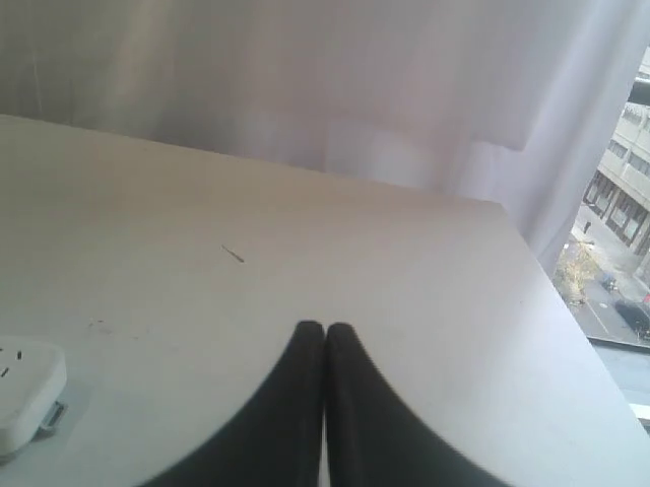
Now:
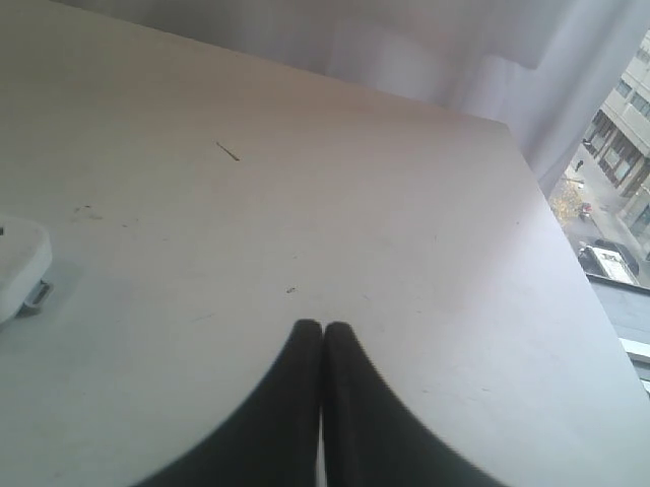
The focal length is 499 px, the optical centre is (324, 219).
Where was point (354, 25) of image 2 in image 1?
[347, 125]
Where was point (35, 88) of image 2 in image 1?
[52, 210]
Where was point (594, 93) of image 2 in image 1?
[584, 164]
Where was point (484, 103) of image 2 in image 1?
[477, 185]
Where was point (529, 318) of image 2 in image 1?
[541, 402]
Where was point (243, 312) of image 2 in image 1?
hidden
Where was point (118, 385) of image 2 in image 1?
out of view
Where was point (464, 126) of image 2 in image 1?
[460, 208]
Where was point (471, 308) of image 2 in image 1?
[481, 397]
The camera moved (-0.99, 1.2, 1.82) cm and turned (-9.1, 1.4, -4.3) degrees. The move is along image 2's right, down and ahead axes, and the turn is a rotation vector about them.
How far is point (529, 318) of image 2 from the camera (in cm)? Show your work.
In image 1: (541, 402)
Lens distortion: small
Corrected for the turn = (541, 402) rotated by (9.1, -1.4, 4.3) degrees = (507, 329)
Shift in x = 507 - 529 = -22 px
Pixels from centre = 507 - 324 = 183 px
Depth = (focal length * move right - pixels from centre * move ahead) / shift = (499 * (-0.99) - 183 * 1.82) / (-22) = (-494.01 - 333.06) / (-22) = -827.07 / (-22) = 37.6 cm
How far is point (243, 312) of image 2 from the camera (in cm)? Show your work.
In image 1: hidden, so can't triangulate
Depth ~ 31.0 cm
